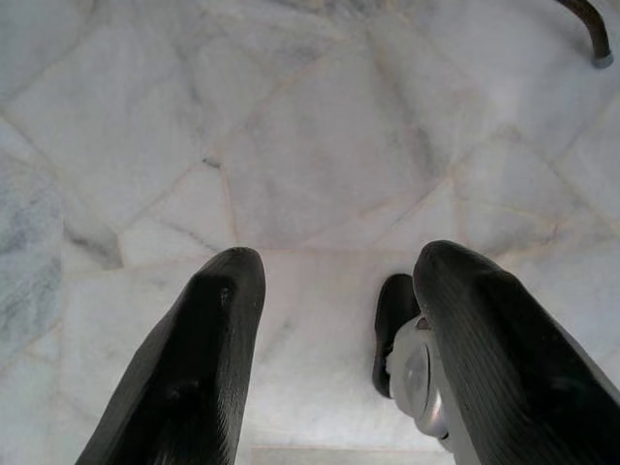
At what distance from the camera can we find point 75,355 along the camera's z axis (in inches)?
25.48

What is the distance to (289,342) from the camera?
63.9cm

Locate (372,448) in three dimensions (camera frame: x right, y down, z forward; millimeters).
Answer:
(95, 344, 625)

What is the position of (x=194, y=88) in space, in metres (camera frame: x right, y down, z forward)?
(-0.206, -0.249, 0.684)

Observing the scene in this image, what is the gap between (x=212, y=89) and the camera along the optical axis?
2.242 ft

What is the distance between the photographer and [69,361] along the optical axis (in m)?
0.646

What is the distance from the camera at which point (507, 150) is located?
2.197 feet

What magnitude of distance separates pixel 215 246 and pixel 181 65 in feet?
1.068

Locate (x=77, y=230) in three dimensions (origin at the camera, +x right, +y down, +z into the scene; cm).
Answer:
(-39.8, -0.3, 66.6)

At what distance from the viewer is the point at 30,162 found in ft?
2.227

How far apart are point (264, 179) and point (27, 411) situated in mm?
541

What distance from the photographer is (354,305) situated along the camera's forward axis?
0.643 m

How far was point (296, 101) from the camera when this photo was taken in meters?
0.679

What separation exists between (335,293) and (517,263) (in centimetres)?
30.5

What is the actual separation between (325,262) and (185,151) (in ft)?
0.998

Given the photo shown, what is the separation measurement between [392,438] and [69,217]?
64.8cm

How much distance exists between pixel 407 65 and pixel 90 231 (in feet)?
2.013

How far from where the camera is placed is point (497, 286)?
7.1 cm
